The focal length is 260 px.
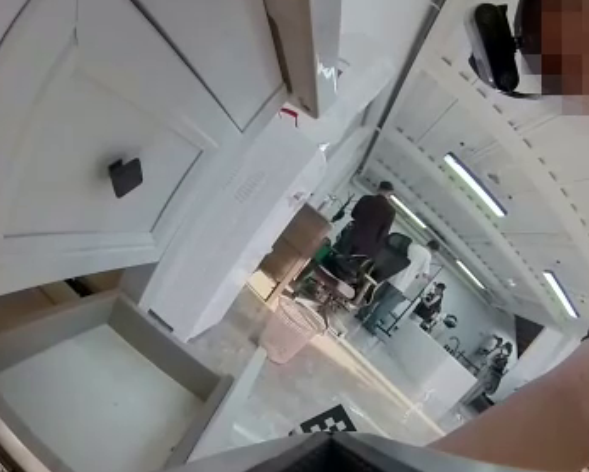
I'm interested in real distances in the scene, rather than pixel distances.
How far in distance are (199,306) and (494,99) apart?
3232mm

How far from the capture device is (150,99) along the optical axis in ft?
0.667

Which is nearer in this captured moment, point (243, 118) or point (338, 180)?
point (243, 118)

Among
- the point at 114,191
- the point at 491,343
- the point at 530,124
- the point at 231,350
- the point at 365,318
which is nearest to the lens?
the point at 114,191

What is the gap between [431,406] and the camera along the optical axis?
2.299 meters

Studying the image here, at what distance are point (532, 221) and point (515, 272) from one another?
1.982 m

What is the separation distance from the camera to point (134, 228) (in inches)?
11.59

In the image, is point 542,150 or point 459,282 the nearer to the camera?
point 542,150

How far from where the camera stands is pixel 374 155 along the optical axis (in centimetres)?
559.7

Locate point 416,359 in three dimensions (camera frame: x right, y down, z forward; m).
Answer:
(1.868, 1.814, 3.292)

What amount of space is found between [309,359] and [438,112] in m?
3.474

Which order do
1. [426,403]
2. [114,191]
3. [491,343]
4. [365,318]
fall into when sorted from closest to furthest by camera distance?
[114,191] < [426,403] < [365,318] < [491,343]

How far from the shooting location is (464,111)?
106.82 inches

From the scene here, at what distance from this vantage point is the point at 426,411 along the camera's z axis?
2.031 m

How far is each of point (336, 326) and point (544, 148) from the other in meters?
2.994

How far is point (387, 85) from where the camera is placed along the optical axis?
3101mm

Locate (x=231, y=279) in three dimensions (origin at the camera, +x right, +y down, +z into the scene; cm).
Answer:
(-23.9, 15.6, 95.9)

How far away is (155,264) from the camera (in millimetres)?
383

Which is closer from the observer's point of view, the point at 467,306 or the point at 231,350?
the point at 231,350

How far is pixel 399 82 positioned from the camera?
9.808 feet

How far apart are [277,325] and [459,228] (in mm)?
5522

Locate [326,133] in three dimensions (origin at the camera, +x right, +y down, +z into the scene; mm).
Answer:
(113, -389, 973)

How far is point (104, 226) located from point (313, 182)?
2.798ft
